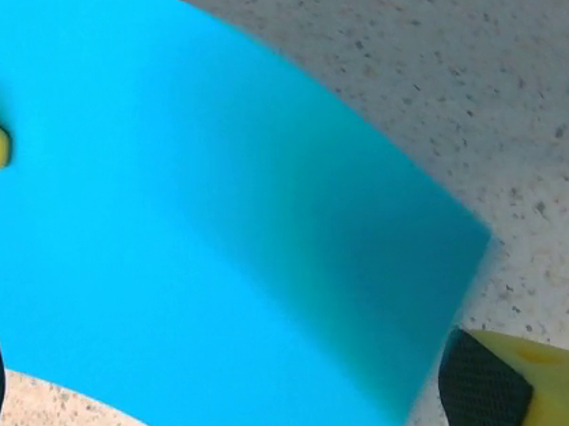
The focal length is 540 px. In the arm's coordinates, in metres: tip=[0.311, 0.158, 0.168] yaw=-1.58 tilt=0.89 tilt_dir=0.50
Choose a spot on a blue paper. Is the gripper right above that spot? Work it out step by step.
Blue paper: pixel (146, 227)
Going straight down, the gripper lands at: (417, 332)
Error right in the image ≈ -0.070 m
Error up in the image ≈ 0.038 m
Image right, in the arm's axes = (cos(yaw), sin(yaw)) = (cos(-1.58), sin(-1.58)) = (-0.009, -1.000)
Image up, in the arm's axes = (-sin(yaw), cos(yaw)) = (1.000, -0.009)
Move = error right × image right + error up × image up = -0.070 × (-0.009, -1.000) + 0.038 × (1.000, -0.009) = (0.039, 0.070) m
Target = tip + move = (0.311, 0.158) + (0.039, 0.070) = (0.350, 0.228) m
Length of the move = √(0.039² + 0.070²) = 0.080 m
Lined up (within 0.02 m)? 0.080 ≥ 0.02, so no
